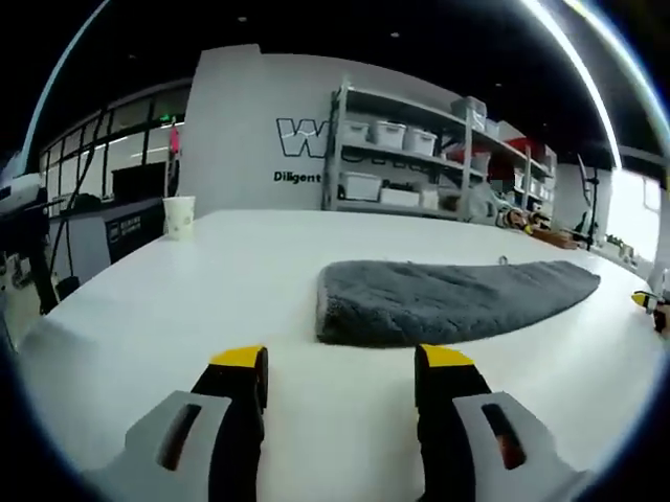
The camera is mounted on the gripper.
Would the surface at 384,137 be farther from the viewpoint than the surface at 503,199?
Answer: Yes
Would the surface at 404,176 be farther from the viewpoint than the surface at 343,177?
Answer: Yes
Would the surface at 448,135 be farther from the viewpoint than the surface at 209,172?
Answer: Yes
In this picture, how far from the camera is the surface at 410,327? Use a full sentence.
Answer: Along the camera's viewing axis, the surface at 410,327 is 0.16 m out.
